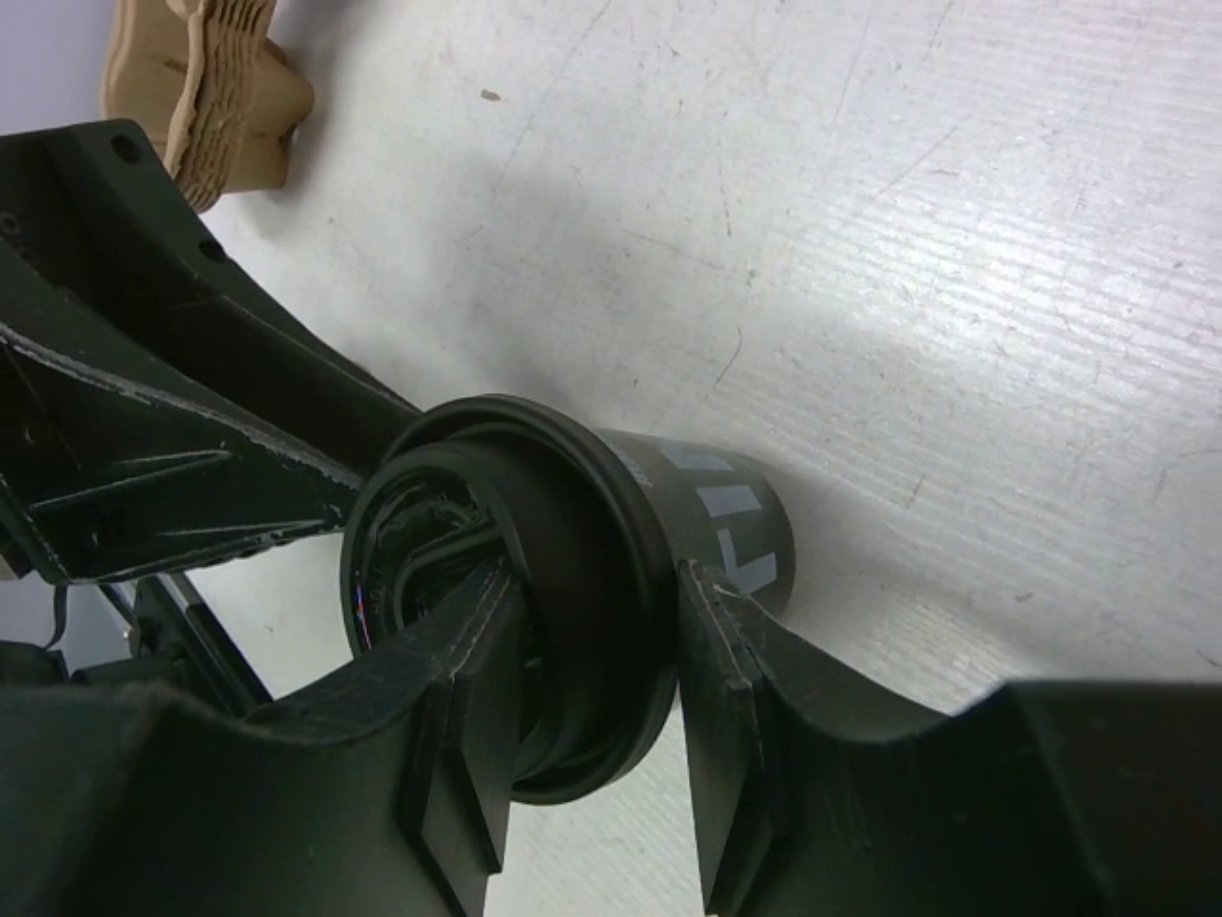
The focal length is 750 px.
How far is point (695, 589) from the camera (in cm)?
12.5
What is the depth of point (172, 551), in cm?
18.8
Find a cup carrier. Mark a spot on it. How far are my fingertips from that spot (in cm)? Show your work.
Where the fingertips would meet: at (592, 550), depth ≈ 14.9 cm
Cup carrier: at (212, 98), depth ≈ 33.5 cm
Ahead = object depth - fingertip depth = 33.5 - 14.9 = 18.6 cm
Right of the fingertips ≈ -17.5 cm
Down from the fingertips ≈ -18.0 cm
Distance = √(ahead² + right² + down²) = √(18.6² + (-17.5)² + (-18.0)²) = 31.2 cm
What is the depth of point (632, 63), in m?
0.254
